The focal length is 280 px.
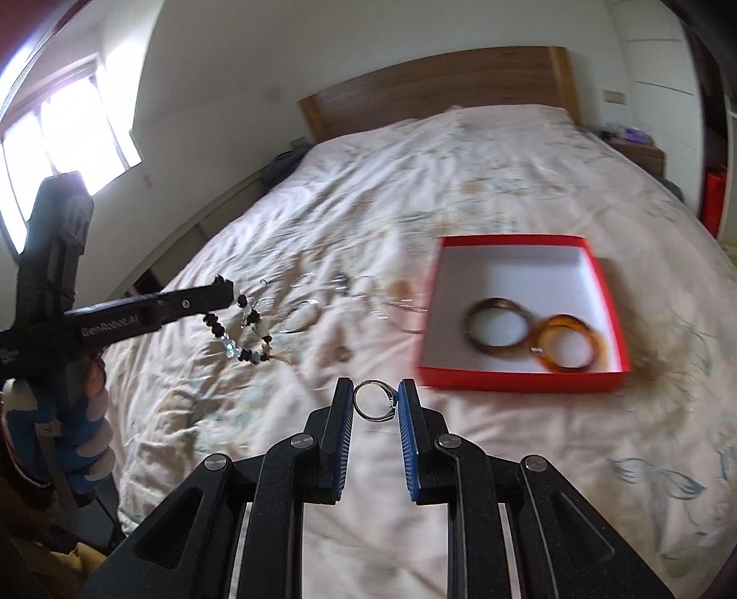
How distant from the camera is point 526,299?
0.304 meters

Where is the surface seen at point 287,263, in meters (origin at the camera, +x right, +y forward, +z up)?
(-0.175, 0.539, 0.100)

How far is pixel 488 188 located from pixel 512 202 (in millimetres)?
103

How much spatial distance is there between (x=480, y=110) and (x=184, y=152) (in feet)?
5.731

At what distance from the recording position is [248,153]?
69.01 inches

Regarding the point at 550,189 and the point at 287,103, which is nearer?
the point at 550,189

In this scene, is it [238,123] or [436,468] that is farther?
[238,123]

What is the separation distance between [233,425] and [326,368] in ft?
0.485

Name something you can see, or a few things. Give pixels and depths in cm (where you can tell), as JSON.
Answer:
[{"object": "amber bangle", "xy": [564, 343]}, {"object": "pale floral bedspread", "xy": [529, 184], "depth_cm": 51.6}, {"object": "dark brown bangle", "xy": [495, 330]}]

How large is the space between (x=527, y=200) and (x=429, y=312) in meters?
0.354

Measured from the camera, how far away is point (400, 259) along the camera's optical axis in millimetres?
434

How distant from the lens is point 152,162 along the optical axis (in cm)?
109.8

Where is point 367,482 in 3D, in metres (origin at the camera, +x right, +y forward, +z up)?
(-0.007, 0.221, -0.149)

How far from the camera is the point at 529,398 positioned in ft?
0.726

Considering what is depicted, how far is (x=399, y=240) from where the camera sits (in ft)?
1.542

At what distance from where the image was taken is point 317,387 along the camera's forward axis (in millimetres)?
321

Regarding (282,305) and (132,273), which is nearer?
(282,305)

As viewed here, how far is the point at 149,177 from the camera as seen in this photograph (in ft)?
3.639
